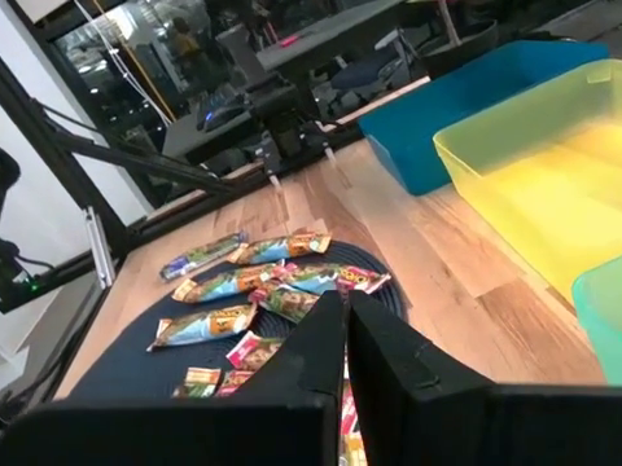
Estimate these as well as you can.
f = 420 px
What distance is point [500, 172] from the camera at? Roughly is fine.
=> 0.46 m
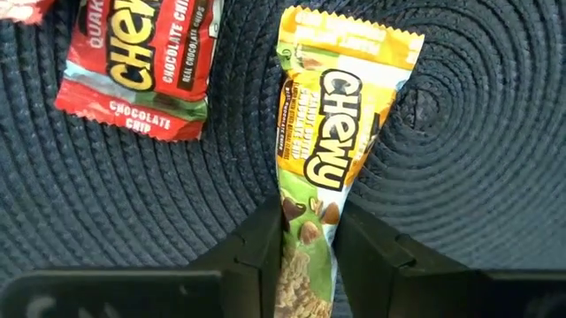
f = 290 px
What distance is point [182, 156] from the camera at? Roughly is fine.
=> 0.10 m
